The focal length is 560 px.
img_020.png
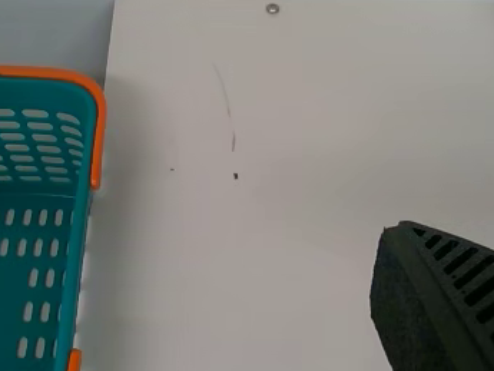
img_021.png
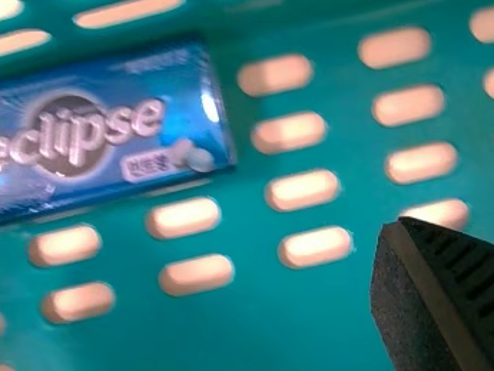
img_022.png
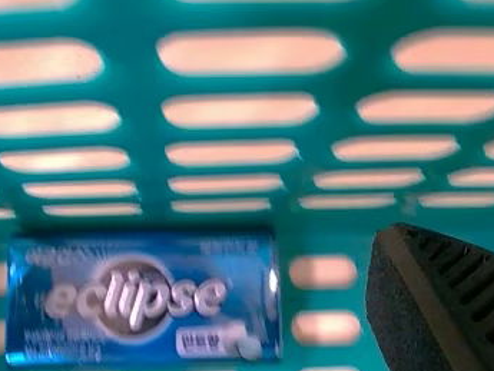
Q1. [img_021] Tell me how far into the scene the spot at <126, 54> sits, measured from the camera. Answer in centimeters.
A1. 14.6

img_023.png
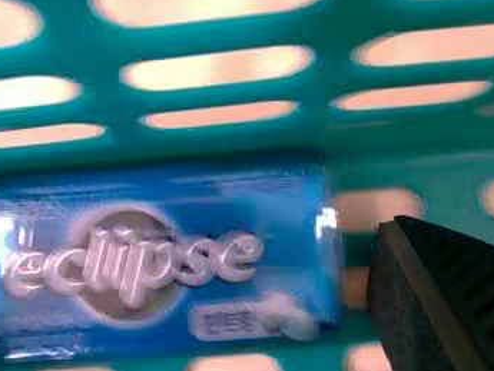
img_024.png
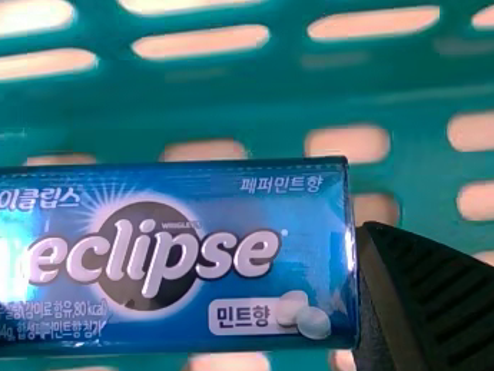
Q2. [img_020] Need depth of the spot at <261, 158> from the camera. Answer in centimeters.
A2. 51.3

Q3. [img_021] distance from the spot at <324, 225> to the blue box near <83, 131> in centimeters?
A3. 7.7

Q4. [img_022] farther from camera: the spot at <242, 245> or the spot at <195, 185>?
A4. spot at <242, 245>

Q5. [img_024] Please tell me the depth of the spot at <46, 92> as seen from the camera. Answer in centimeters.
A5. 12.0

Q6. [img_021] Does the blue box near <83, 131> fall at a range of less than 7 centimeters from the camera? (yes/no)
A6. No.

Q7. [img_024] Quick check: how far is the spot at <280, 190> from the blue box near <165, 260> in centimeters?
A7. 2.5

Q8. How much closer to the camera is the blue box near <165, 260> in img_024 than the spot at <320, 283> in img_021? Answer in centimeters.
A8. 7.0

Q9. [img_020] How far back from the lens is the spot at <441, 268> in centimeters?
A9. 9.8

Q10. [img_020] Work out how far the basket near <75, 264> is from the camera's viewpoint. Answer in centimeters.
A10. 38.8

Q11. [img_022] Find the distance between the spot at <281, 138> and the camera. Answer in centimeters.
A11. 10.7

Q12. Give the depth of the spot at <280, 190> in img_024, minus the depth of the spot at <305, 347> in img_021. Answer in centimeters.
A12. -6.7

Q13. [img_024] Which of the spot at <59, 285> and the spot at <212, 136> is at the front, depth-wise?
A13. spot at <59, 285>

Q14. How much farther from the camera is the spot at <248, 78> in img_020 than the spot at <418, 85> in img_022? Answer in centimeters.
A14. 46.3

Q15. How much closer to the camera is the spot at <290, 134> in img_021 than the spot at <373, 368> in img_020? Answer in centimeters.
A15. 26.1

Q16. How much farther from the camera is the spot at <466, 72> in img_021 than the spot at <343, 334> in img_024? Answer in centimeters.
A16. 6.9

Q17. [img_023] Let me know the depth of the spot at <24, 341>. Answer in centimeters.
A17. 10.5

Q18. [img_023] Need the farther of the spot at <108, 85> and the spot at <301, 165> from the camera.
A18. spot at <301, 165>

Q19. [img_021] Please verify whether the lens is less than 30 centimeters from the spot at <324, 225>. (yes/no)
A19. Yes.

